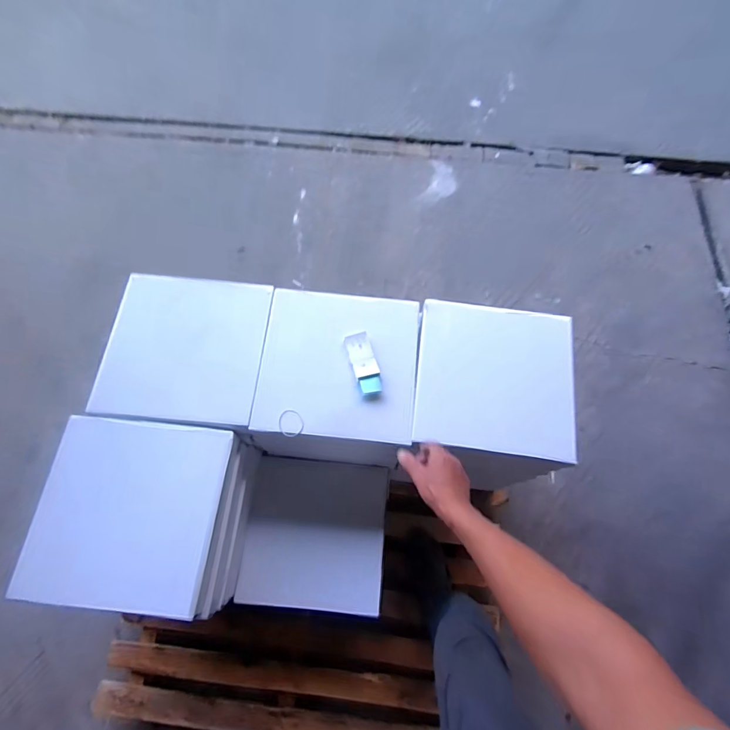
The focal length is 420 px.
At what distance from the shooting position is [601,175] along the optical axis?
189.1 cm

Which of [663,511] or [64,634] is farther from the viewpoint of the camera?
[663,511]

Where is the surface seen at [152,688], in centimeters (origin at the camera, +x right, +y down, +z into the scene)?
(-55.5, 84.7, 110.0)

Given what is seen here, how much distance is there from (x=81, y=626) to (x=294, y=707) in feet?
2.117

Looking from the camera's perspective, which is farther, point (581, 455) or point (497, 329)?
point (581, 455)

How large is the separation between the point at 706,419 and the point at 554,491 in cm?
59.9

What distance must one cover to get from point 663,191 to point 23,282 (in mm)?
2711

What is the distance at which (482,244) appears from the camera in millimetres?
1695

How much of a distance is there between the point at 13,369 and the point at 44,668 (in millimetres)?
978

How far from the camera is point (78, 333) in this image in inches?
63.61

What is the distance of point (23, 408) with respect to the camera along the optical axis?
147.1 centimetres

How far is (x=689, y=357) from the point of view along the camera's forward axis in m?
1.518

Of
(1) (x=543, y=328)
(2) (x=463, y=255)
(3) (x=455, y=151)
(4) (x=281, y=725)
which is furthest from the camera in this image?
(3) (x=455, y=151)

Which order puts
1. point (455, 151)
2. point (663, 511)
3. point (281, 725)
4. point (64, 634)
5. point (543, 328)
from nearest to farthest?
point (543, 328) → point (281, 725) → point (64, 634) → point (663, 511) → point (455, 151)

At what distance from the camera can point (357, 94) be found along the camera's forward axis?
82.03 inches

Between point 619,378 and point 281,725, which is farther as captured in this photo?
point 619,378

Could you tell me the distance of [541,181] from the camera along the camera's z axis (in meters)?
1.893

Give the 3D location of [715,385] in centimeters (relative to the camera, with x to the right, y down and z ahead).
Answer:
(123.2, 7.3, 148.0)

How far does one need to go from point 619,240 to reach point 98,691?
7.699ft

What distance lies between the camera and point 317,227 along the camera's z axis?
1710 millimetres

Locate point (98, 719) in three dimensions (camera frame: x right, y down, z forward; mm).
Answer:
(-705, 938, 1111)

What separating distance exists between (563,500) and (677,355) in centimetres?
69.9

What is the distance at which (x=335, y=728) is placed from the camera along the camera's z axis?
1.067m
